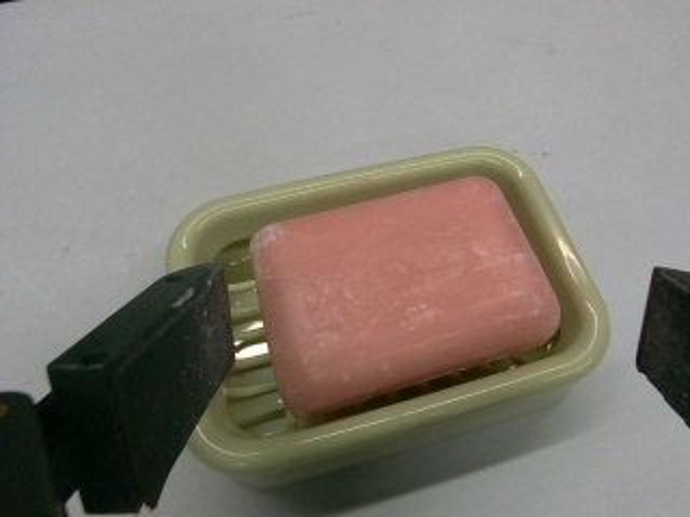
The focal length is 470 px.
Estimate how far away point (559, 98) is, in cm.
22.0
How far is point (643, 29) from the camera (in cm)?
24.6
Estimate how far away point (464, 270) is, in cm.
12.5
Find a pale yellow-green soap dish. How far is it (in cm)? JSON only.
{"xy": [272, 449], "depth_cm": 11.5}
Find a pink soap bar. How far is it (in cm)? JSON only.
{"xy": [406, 291], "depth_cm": 12.2}
